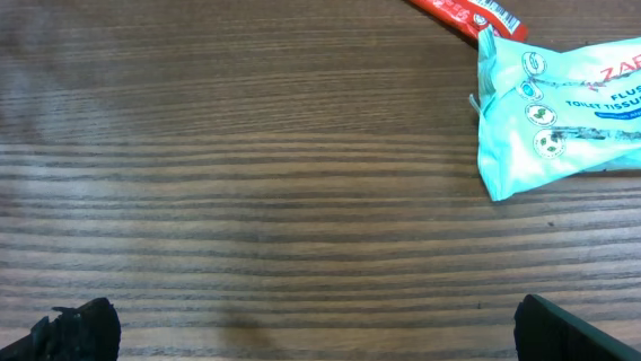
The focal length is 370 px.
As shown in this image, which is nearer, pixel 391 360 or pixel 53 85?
pixel 391 360

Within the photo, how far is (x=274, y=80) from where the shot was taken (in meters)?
0.193

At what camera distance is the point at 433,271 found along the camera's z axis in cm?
17.2

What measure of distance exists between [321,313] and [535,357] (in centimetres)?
9.8

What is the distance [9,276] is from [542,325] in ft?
0.653

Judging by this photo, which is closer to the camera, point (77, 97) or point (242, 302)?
point (242, 302)

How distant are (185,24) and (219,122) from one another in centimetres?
6.1

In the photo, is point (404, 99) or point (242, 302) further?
point (404, 99)

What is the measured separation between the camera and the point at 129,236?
166 mm

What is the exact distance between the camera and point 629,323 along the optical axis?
0.173m

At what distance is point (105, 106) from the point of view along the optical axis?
0.182 m

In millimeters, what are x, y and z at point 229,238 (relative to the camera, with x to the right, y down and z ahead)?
(-42, 27, 169)

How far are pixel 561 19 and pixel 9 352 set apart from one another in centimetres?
28.7

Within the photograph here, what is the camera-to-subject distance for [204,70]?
0.192m

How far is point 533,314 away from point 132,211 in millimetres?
162

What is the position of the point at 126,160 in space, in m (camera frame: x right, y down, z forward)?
(-0.092, -0.009, 0.175)

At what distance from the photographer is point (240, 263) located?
167 millimetres

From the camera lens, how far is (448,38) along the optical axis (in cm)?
21.0

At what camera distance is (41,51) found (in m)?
0.187

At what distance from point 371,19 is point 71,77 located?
161mm

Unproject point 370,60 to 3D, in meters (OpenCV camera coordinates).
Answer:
(0.028, -0.066, 0.202)
